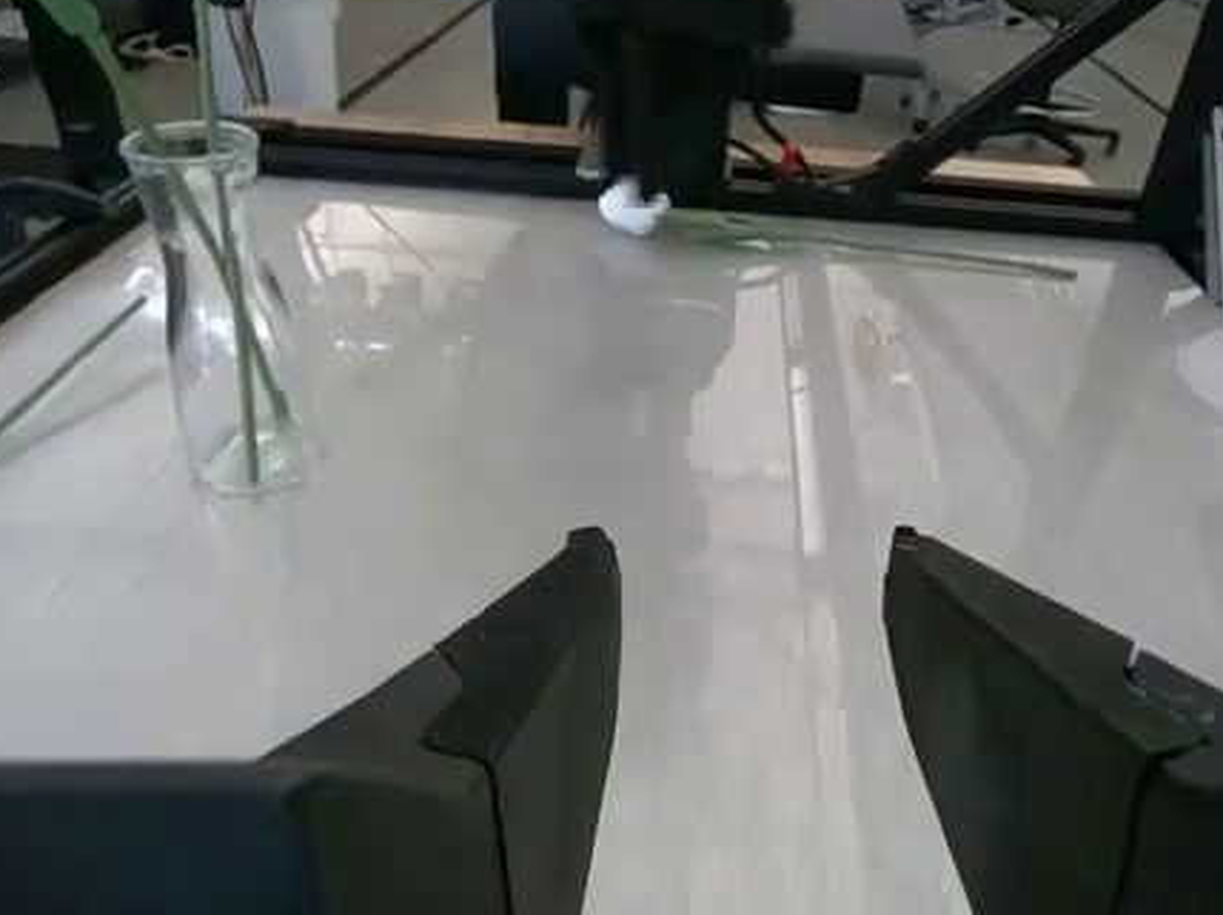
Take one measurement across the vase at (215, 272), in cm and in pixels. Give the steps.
Physical span ≈ 15.3 cm
Edge pixels: (185, 123), (261, 491)
Span in the image = √((261 − 185)² + (491 − 123)²) = 376 px
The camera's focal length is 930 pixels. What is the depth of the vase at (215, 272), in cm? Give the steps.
Depth = focal length × physical span / span in the image = 930 × 15.3 / 376 = 37.8 cm
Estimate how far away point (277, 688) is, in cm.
31.1
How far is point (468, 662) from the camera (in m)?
0.072
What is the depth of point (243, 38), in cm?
109.1
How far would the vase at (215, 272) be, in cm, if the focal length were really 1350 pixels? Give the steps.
Depth = focal length × physical span / span in the image = 1350 × 15.3 / 376 = 54.9 cm
